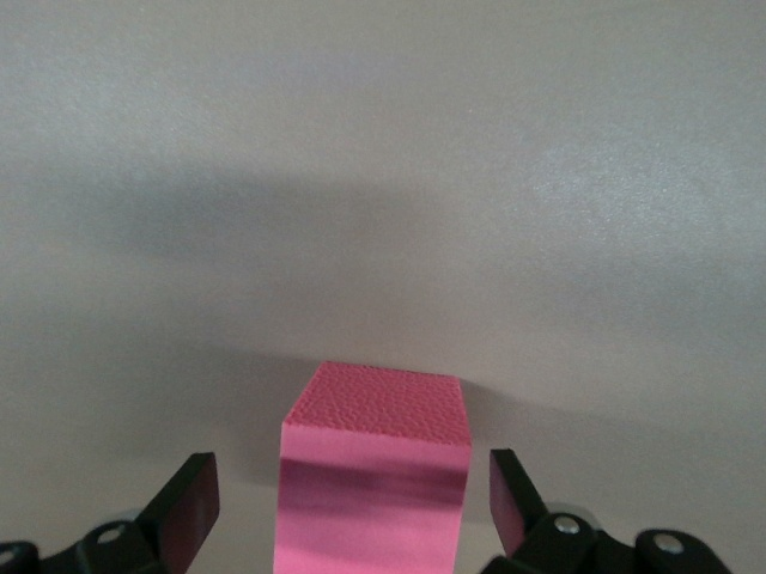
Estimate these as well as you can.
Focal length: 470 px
(1) How far is the pink block from my fingertips?
[A] 2.1 centimetres
[B] 3.7 centimetres
Solution: [A]
